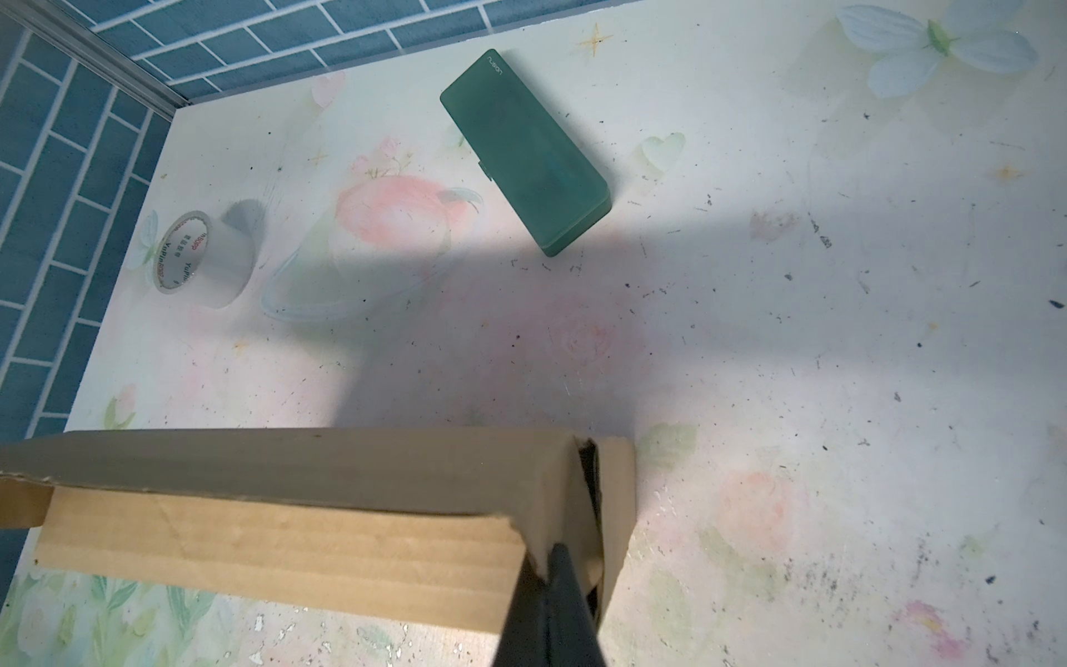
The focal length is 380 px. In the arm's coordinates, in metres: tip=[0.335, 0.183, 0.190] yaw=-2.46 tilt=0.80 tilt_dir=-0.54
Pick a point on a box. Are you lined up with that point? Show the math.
Box: at (289, 520)
Going straight down, the gripper lands at: (538, 564)
Gap right in the picture ≈ -0.059 m
Gap up in the picture ≈ 0.011 m
Picture right, in the arm's axes = (cos(yaw), sin(yaw)) = (cos(-2.46), sin(-2.46)) = (-0.777, -0.630)
Picture up, in the arm's axes = (-sin(yaw), cos(yaw)) = (0.630, -0.777)
Move = gap right * picture right + gap up * picture up = -0.059 * (-0.777, -0.630) + 0.011 * (0.630, -0.777) = (0.053, 0.029) m
Target = tip + move = (0.335, 0.183) + (0.053, 0.029) = (0.388, 0.212) m
Distance to move = sqrt(0.053^2 + 0.029^2) = 0.060 m
Lined up (within 0.02 m)? 0.060 >= 0.02, so no
